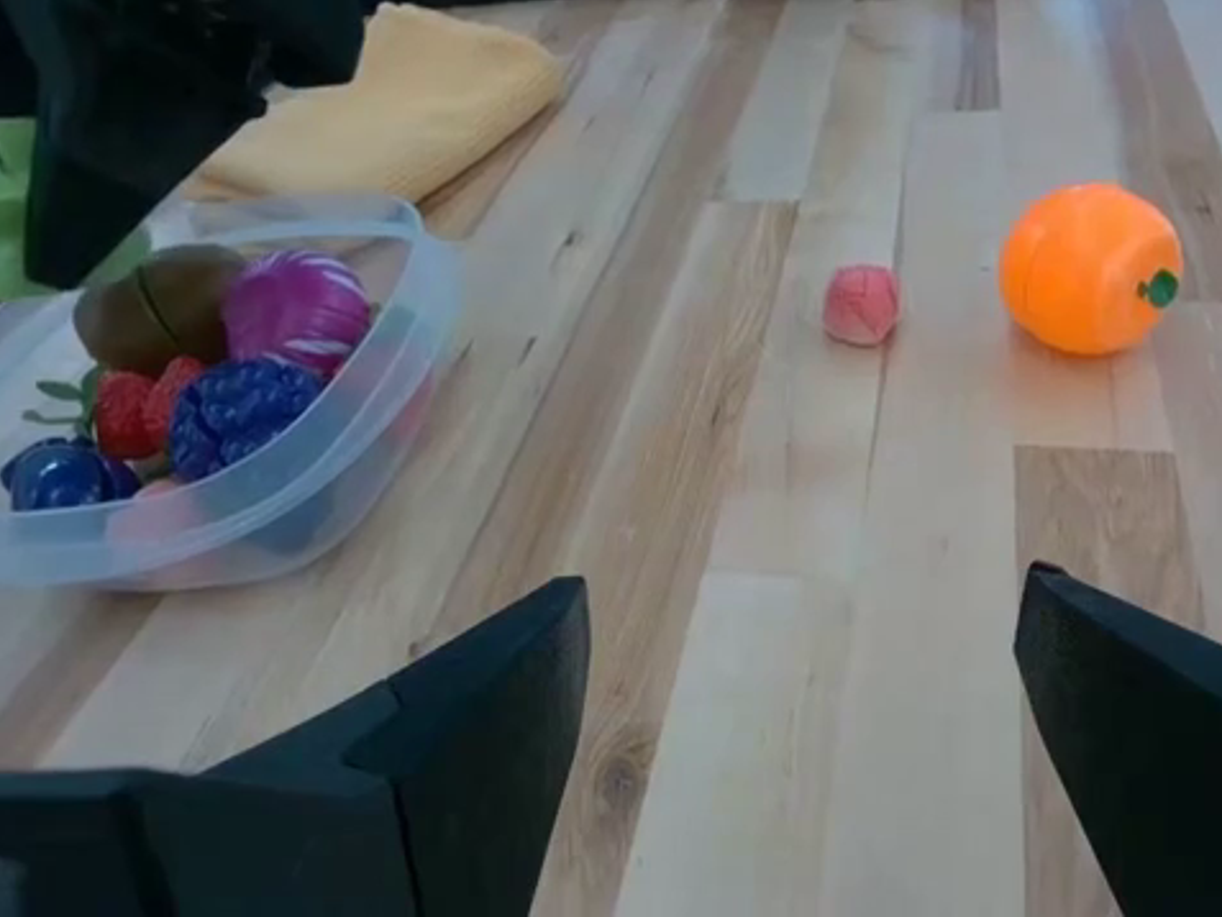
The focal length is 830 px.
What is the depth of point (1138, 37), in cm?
45.2
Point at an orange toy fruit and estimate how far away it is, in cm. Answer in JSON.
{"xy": [1090, 267], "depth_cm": 25.9}
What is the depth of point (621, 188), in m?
0.417
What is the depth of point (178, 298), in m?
0.305
